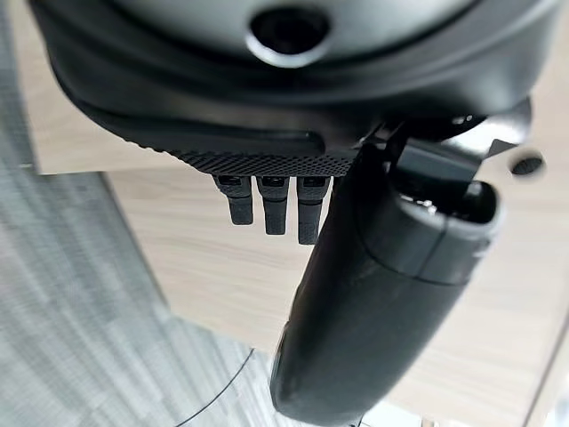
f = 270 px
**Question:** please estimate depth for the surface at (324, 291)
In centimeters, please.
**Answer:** Around 6.7 cm.

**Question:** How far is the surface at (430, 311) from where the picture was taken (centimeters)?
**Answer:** Around 6.0 cm.

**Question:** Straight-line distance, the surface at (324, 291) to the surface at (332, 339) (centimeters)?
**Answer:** Around 1.3 cm.

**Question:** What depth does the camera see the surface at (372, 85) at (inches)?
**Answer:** Around 1.8 in.

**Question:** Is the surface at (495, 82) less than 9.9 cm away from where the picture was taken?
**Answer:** Yes.

